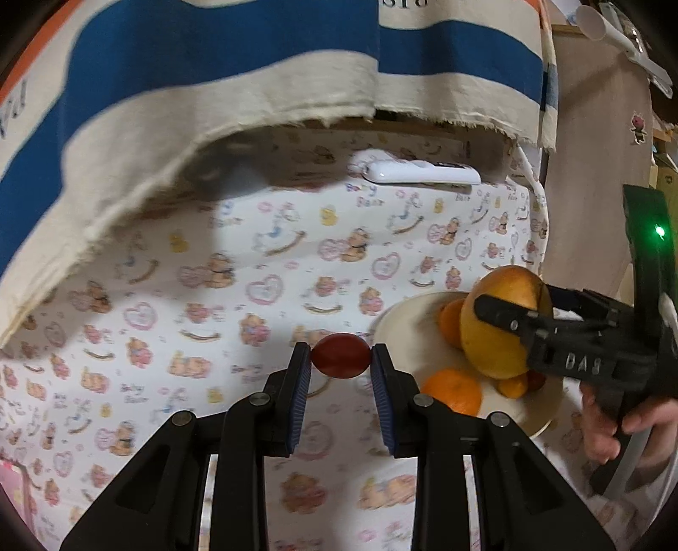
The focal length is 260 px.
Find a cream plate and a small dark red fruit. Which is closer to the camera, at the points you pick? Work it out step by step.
Cream plate: at (418, 349), depth ≈ 24.1 cm
Small dark red fruit: at (340, 354), depth ≈ 11.7 cm
Compare the depths: 11.7 < 24.1
Answer: small dark red fruit
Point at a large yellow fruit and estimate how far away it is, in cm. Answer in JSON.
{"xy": [495, 352], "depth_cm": 15.4}
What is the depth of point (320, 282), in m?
0.26
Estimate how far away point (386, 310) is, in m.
0.30
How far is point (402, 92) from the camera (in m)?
0.23
